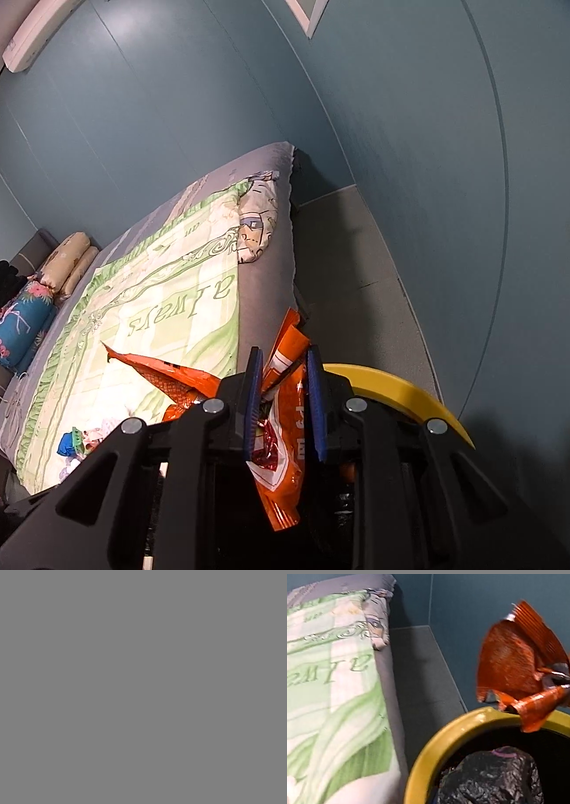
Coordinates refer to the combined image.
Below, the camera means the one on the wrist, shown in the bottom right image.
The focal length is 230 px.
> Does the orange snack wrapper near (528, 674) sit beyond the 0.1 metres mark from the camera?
Yes
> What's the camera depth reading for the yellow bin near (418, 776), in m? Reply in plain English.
From the viewpoint of this photo, the yellow bin near (418, 776) is 0.206 metres away.
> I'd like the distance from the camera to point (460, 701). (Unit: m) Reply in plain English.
The depth at point (460, 701) is 1.100 metres.
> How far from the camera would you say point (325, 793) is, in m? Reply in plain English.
From the lens, point (325, 793) is about 0.259 metres away.
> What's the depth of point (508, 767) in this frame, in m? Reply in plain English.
The z-distance from the camera to point (508, 767) is 0.097 metres.
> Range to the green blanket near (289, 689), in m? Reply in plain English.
The distance between the lens and the green blanket near (289, 689) is 0.432 metres.
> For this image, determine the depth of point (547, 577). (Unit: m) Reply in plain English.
Point (547, 577) has a depth from the camera of 0.419 metres.
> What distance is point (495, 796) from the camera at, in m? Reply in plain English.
In this image, the depth of point (495, 796) is roughly 0.086 metres.
